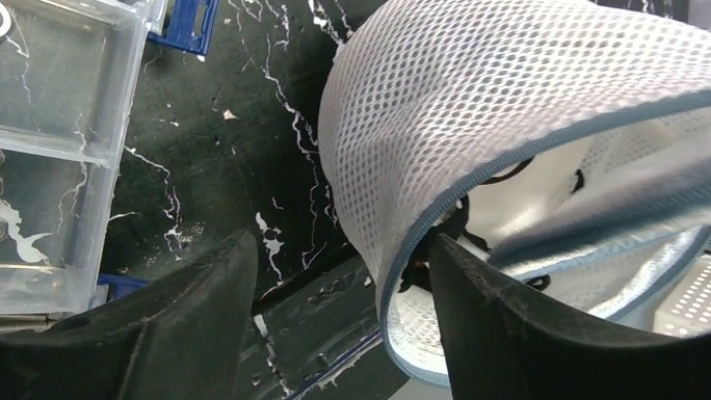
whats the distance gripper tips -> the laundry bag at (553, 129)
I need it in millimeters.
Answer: It's 72 mm.
